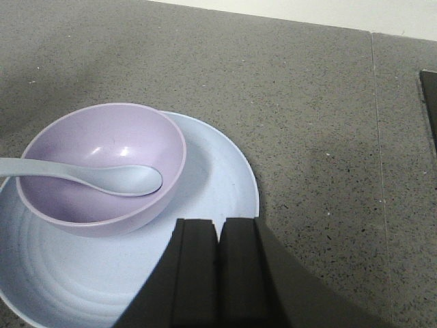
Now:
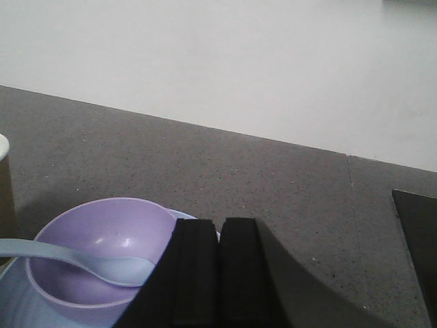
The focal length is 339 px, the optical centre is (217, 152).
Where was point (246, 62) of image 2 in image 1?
out of view
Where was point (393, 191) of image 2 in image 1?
[421, 73]
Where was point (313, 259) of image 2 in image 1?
[327, 154]
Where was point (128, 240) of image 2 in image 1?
[127, 147]
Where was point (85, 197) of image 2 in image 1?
[78, 102]
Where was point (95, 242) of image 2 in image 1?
[92, 152]
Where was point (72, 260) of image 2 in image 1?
[68, 175]
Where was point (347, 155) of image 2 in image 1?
[371, 32]
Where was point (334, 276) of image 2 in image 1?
[349, 171]
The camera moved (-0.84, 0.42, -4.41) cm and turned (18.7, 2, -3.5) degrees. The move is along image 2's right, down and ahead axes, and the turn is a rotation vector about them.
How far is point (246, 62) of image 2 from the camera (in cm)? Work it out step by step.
Match in image 1: out of view, so can't triangulate
Depth by eye ≈ 61.1 cm
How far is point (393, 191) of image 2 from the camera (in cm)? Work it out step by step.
Match in image 1: (421, 73)
Lens distortion: small
Corrected for the turn = (421, 73) rotated by (-18.7, -2, 3.5) degrees = (403, 197)
Disparity in x = 403 − 393 = 10 px
Pixels from centre = 403 − 217 = 186 px
Depth = (focal length × move right − pixels from centre × move ahead) ÷ disparity = (339 × (-0.84) − 186 × (-4.41)) ÷ 10 = (-284.76 − (-820.26)) ÷ 10 = 535.5 ÷ 10 = 53.5 cm
